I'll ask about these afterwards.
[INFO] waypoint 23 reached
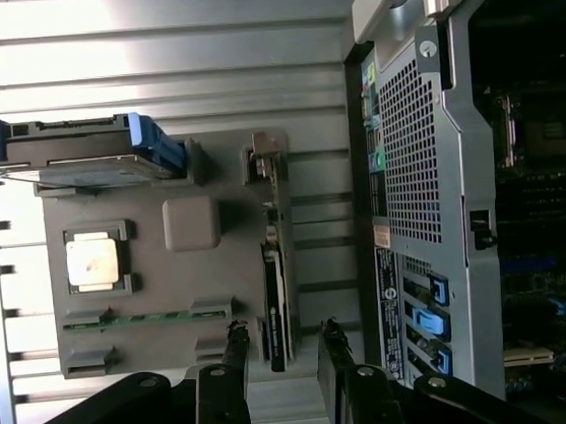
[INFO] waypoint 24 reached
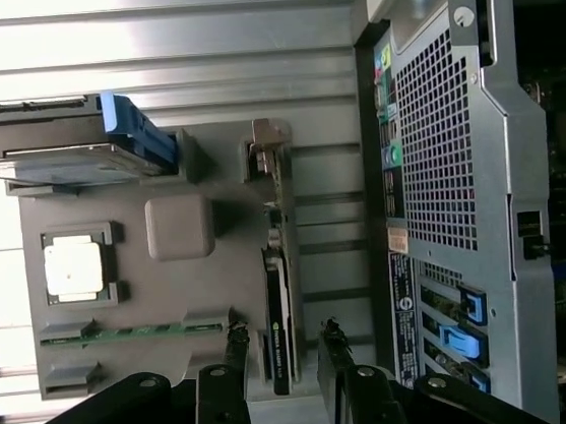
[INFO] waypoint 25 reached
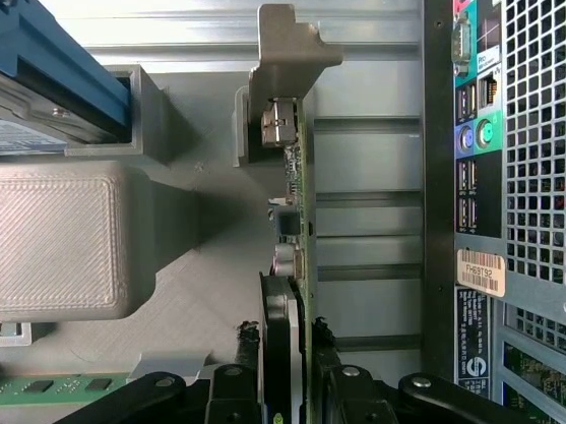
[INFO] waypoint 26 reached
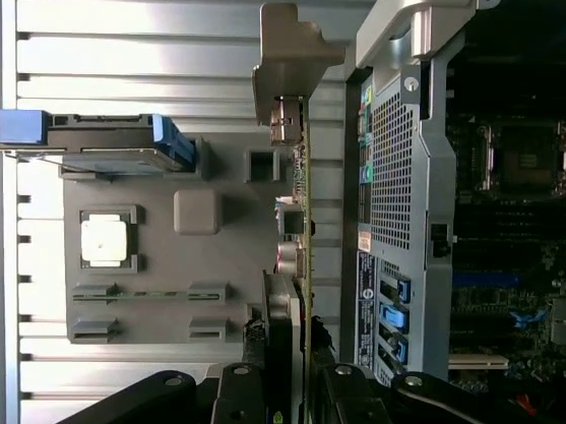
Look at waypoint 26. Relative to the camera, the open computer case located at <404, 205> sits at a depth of 0.28 m.
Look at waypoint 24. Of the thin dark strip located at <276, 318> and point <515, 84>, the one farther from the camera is the thin dark strip located at <276, 318>.
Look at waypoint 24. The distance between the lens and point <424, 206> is 0.25 m.
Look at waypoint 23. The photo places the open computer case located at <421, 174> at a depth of 0.25 m.
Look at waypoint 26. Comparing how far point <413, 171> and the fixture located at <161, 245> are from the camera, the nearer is point <413, 171>.
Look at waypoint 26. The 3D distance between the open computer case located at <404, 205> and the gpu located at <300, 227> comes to 0.15 m.
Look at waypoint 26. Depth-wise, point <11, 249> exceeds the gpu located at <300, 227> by 0.24 m.
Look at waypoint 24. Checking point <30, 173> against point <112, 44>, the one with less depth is point <30, 173>.
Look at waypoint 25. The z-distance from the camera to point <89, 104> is 0.13 m.
